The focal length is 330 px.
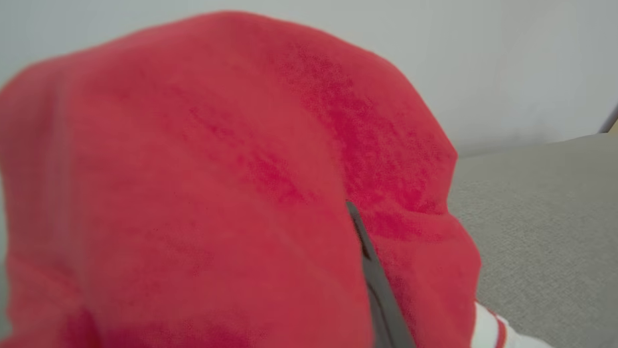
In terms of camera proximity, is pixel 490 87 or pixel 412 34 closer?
pixel 412 34

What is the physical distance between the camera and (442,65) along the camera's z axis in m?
0.41

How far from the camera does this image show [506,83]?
0.49 metres

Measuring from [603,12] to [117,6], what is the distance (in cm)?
69.6

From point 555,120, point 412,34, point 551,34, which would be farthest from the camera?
point 555,120

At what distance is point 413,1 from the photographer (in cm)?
34.2

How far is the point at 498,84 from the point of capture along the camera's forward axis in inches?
18.90

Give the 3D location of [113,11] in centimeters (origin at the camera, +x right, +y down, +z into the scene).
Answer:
(-14.4, -11.9, 24.6)

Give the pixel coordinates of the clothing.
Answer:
(204, 191)

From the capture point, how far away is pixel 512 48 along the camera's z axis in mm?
449

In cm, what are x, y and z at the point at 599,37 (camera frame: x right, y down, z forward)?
(52.3, -24.8, 53.9)

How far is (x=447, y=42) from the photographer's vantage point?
39.3cm

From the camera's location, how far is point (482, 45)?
1.380ft

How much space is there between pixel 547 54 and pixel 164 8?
0.55m

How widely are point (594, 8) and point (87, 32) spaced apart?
681 mm

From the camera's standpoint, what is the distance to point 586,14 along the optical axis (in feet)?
1.57

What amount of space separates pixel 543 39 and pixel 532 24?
1.97 inches
